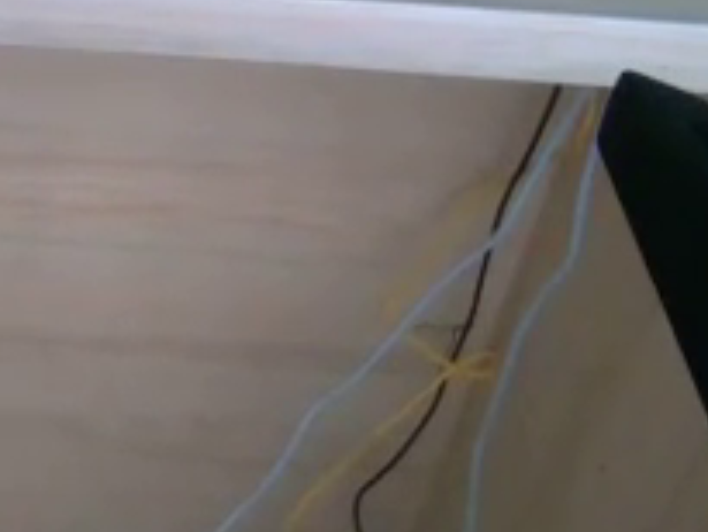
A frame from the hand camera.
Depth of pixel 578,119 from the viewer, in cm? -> 85.6 cm
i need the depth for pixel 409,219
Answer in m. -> 0.920 m
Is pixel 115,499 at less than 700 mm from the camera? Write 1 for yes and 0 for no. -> 0
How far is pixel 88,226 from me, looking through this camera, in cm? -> 87.1 cm
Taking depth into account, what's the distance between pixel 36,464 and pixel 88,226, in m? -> 0.306 m
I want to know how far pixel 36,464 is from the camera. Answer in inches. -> 41.7 in
